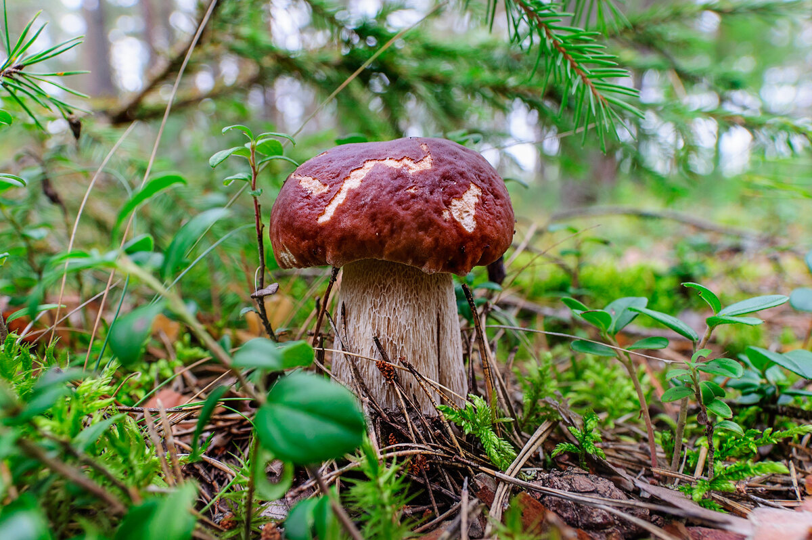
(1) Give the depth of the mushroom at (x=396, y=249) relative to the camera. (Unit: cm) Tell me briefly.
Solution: Depth: 17.9 centimeters.
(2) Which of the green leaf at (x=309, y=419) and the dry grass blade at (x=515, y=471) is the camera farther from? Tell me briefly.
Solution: The dry grass blade is the farther one.
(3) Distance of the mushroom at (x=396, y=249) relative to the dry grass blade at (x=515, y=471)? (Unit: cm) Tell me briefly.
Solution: 9.3 centimeters or so.
